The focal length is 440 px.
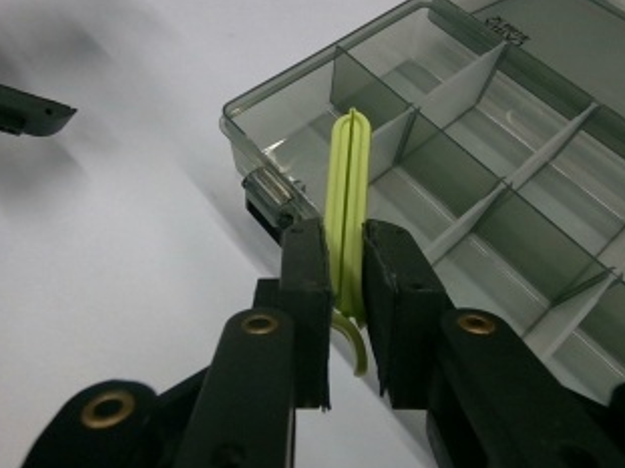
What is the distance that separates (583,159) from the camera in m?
0.211

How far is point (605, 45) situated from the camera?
0.267 m

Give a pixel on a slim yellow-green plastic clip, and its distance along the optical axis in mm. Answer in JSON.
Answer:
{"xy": [348, 191], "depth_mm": 110}

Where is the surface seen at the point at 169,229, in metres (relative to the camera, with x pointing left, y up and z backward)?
(0.065, 0.002, -0.197)

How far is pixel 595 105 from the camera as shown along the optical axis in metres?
0.186

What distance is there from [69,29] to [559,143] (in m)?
0.271

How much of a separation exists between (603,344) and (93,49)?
295 millimetres

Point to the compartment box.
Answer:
[525,179]

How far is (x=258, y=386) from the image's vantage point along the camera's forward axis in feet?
0.190

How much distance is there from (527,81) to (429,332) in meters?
0.179

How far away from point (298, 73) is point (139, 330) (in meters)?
0.129

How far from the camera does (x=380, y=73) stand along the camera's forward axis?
0.798 feet

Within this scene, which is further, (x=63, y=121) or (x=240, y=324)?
(x=63, y=121)

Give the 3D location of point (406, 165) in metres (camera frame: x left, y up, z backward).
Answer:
(-0.045, 0.033, -0.209)

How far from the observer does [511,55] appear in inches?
8.05

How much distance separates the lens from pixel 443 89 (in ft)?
0.621

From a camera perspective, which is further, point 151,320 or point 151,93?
point 151,93

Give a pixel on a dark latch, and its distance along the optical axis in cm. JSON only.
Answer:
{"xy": [270, 195], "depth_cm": 17.0}

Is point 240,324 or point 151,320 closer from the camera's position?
point 240,324

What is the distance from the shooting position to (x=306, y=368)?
0.258 ft
